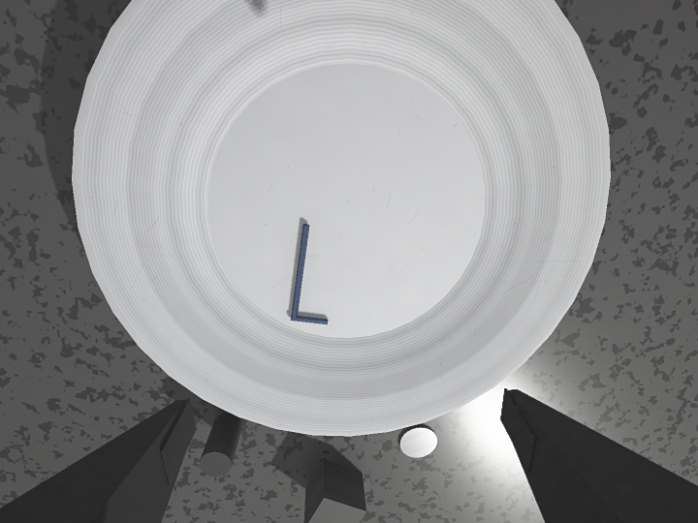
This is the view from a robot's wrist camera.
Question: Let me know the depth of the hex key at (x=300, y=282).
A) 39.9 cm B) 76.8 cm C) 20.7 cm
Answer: C) 20.7 cm

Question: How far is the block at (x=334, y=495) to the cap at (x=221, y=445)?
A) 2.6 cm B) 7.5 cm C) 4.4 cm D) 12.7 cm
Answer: B) 7.5 cm

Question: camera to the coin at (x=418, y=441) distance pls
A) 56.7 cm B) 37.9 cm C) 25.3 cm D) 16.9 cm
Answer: C) 25.3 cm

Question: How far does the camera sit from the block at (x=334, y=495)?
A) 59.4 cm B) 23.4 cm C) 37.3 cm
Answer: B) 23.4 cm

